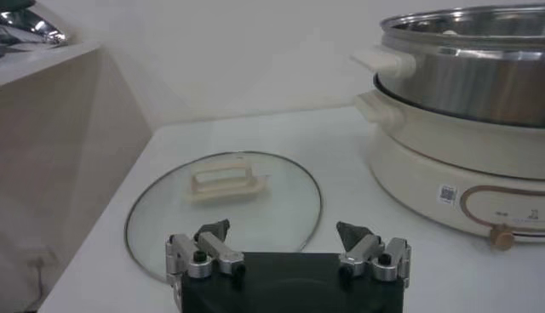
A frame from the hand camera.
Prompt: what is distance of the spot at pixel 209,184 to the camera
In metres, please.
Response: 0.391 metres.

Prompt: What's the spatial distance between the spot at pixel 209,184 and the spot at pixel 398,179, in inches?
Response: 10.0 inches.

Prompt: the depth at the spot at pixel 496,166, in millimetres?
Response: 271 millimetres.

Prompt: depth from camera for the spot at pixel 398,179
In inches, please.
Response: 14.4 inches.

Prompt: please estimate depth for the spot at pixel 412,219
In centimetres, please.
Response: 35.9 centimetres.

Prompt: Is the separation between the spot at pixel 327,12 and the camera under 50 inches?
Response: Yes.

